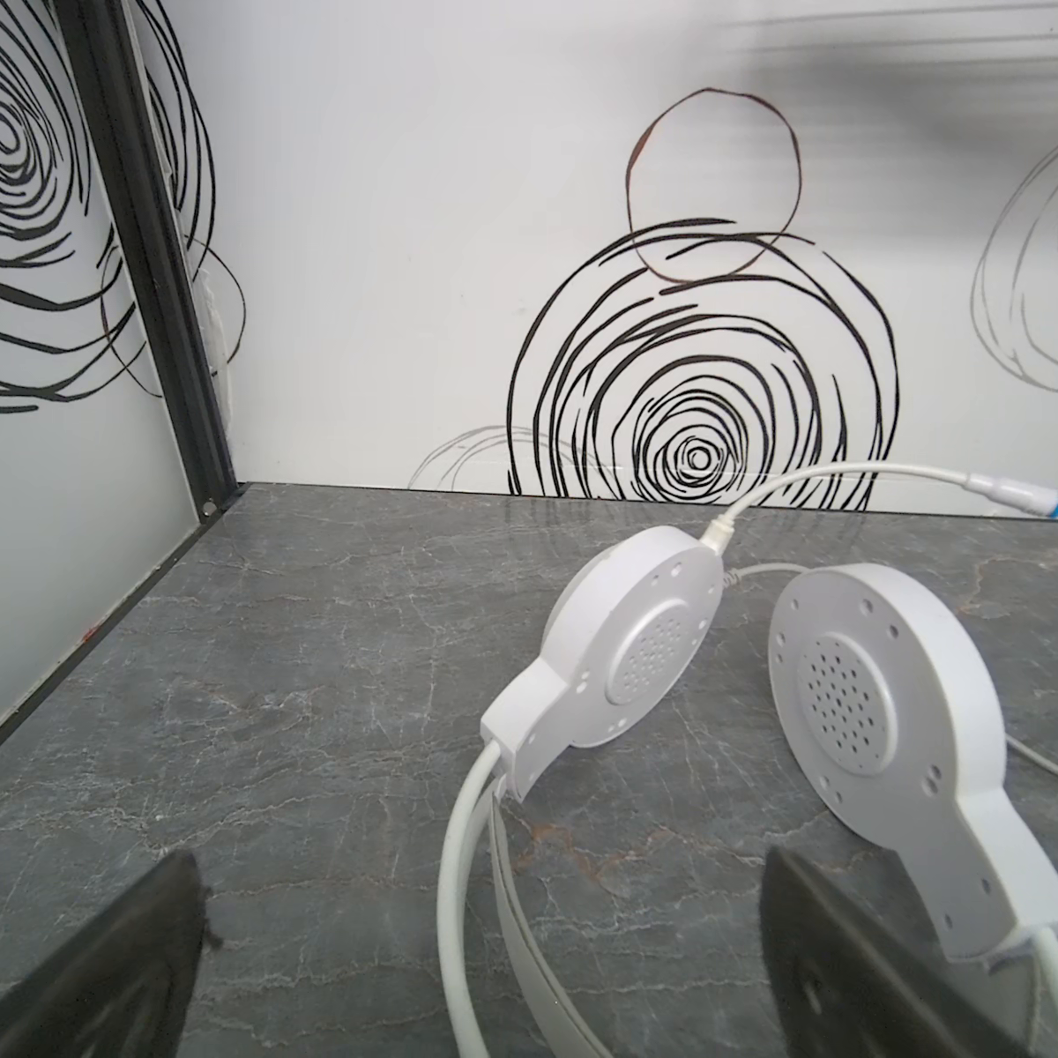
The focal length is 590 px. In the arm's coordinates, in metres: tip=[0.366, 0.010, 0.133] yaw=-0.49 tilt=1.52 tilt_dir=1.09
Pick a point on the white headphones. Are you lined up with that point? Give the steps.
White headphones: pixel (881, 677)
Where the gripper would land, going straight down: below the image
Gap right in the image ≈ 0.145 m
Gap up in the image ≈ 0.104 m
Image right, in the arm's axes = (cos(yaw), sin(yaw)) = (cos(-0.49), sin(-0.49)) = (0.882, -0.471)
Image up, in the arm's axes = (-sin(yaw), cos(yaw)) = (0.471, 0.882)
Move = gap right × image right + gap up × image up = 0.145 × (0.882, -0.471) + 0.104 × (0.471, 0.882) = (0.177, 0.023) m
Target = tip + move = (0.366, 0.010) + (0.177, 0.023) = (0.543, 0.033) m
Length of the move = √(0.177² + 0.023²) = 0.178 m
Lined up (within 0.02 m)? 0.178 ≥ 0.02, so no
